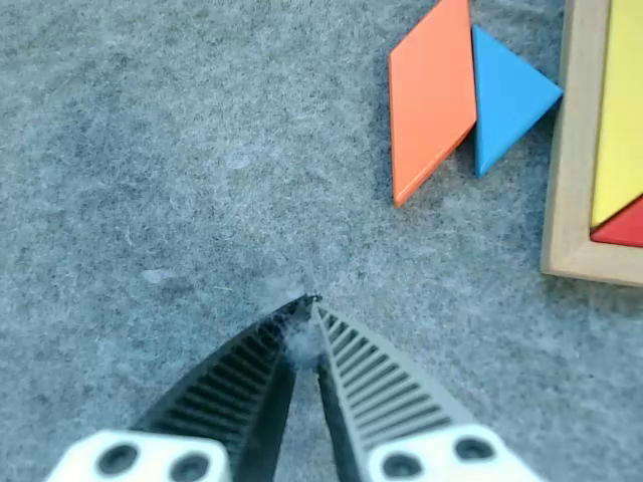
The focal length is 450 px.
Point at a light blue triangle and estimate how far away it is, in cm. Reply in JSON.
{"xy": [507, 95], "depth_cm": 13.2}
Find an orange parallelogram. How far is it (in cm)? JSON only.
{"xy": [432, 95], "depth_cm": 13.6}
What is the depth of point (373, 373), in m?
0.095
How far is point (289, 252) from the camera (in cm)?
14.5
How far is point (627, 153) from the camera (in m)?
0.122
